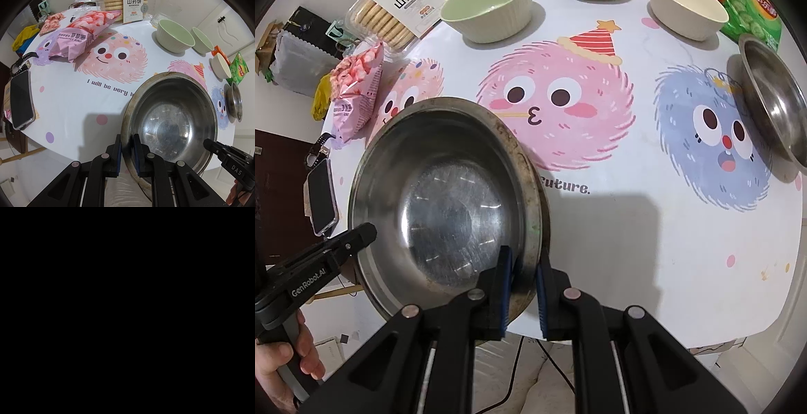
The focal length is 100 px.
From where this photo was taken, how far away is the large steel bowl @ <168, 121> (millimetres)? 171
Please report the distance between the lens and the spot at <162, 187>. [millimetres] 43
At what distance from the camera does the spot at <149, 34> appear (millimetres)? 223
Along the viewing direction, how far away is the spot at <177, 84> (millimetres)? 140
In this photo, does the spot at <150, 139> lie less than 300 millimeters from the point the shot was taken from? Yes.
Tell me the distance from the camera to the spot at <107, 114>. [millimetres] 182
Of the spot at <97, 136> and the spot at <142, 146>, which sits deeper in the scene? spot at <97, 136>
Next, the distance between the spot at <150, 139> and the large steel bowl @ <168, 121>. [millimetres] 48
